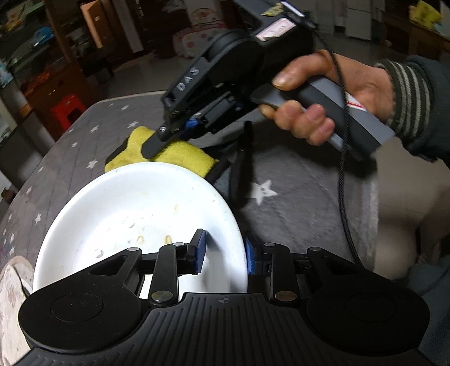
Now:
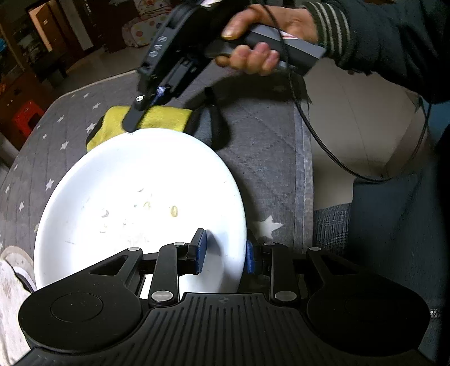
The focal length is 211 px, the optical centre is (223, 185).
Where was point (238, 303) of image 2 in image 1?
on the gripper
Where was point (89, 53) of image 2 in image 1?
[139, 56]
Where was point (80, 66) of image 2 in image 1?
[128, 68]
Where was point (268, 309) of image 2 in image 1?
on the gripper
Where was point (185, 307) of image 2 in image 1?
on the gripper
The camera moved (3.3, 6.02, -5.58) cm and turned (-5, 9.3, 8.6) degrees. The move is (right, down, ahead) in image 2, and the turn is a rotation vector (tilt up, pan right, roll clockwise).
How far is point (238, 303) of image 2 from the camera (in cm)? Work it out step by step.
In image 1: it moves with the camera, so can't triangulate
Depth ≈ 6.0 cm
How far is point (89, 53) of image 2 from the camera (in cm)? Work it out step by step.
In image 1: (139, 56)
Lens distortion: too large to triangulate
Depth ≈ 343.9 cm
